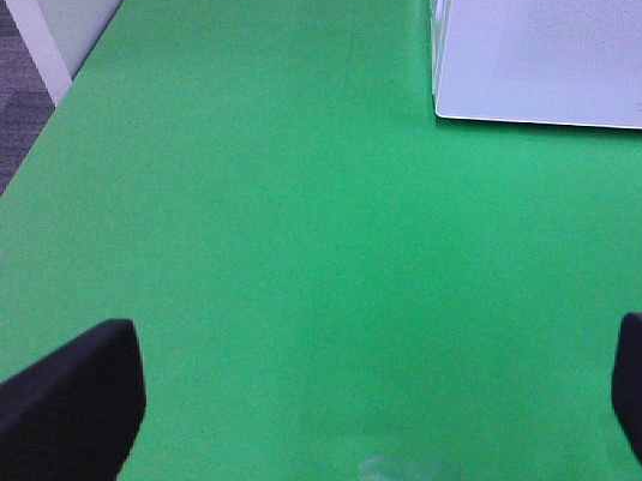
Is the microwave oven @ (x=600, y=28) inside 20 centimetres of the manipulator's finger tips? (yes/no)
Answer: No
